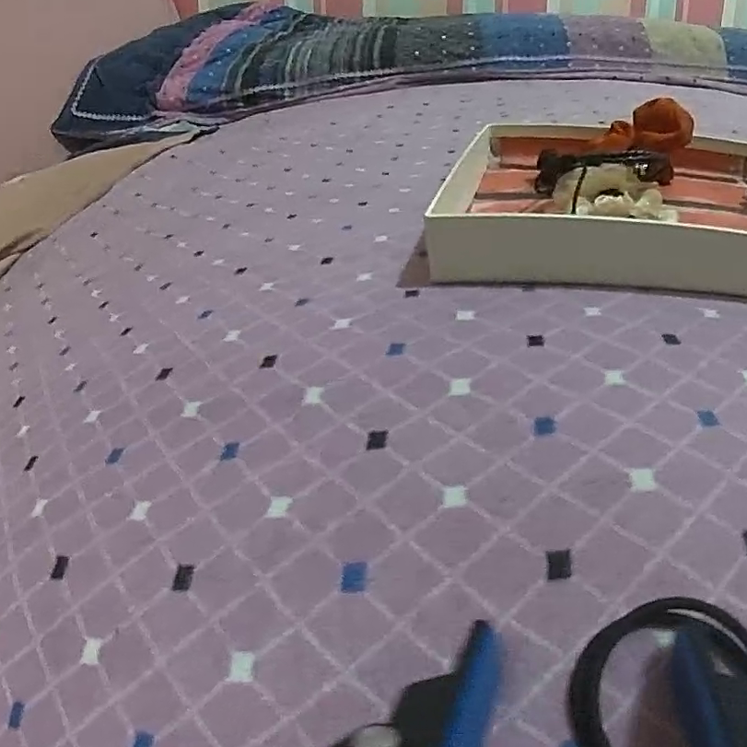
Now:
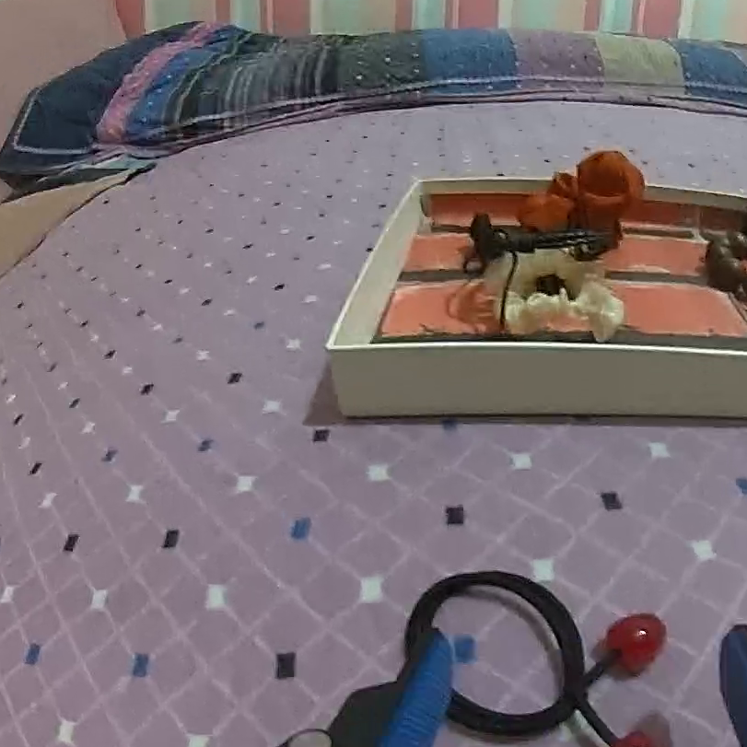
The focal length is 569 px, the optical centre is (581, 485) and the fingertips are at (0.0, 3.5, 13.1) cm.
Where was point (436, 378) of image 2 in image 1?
[519, 244]
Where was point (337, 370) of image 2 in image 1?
[431, 236]
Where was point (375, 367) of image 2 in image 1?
[466, 231]
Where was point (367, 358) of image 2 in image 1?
[460, 224]
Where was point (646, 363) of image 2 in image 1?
[701, 239]
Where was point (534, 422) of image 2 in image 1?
[603, 289]
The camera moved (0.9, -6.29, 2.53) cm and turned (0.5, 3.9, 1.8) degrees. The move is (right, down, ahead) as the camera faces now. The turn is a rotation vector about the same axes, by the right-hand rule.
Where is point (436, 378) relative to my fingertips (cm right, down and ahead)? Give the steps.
In image 1: (519, 244)
Lens distortion: too large to triangulate
Depth by eye: about 21.1 cm
Right of the camera: about -5.6 cm
Down from the camera: about -4.1 cm
From the fingertips = (right, down, depth) - fingertips = (-5.6, -4.1, 21.1) - (0.0, 3.5, 13.1) = (-5.6, -7.6, 8.0) cm
Would closing now pinch that exact spot? no
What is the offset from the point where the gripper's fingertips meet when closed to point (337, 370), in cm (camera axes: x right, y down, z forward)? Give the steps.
In image 1: (431, 236)
Lens distortion: too large to triangulate
Depth by eye: about 20.4 cm
Right of the camera: about -9.5 cm
Down from the camera: about -4.5 cm
From the fingertips = (right, down, depth) - fingertips = (-9.5, -4.5, 20.4) - (0.0, 3.5, 13.1) = (-9.5, -8.0, 7.3) cm
Would closing now pinch that exact spot? no
